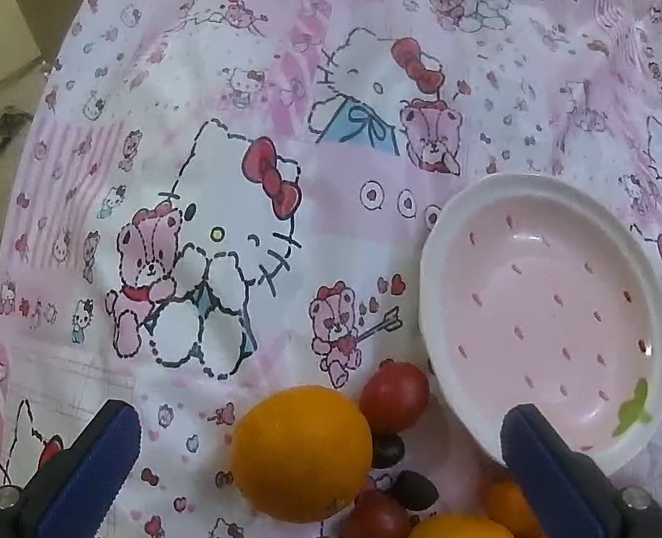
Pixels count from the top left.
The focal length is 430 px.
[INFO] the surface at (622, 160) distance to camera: 12 inches.
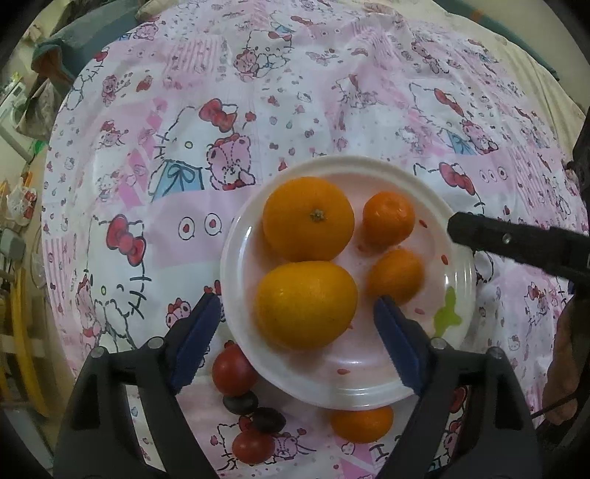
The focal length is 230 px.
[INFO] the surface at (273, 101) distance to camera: 8 inches.
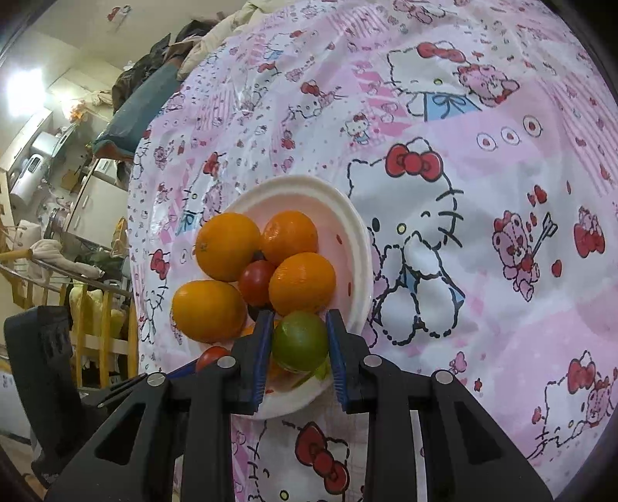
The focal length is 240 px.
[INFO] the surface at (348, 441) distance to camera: 4 inches.
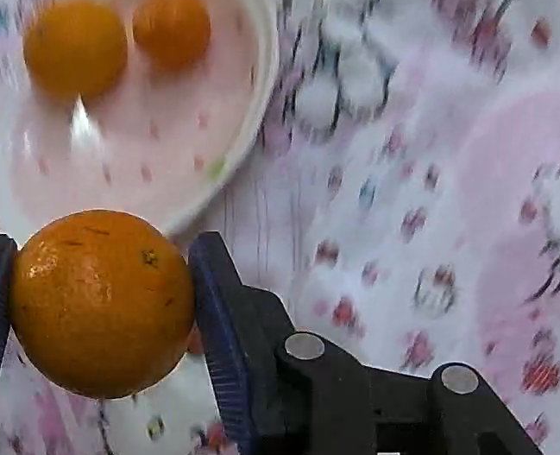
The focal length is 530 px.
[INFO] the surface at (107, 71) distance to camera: 11 inches.
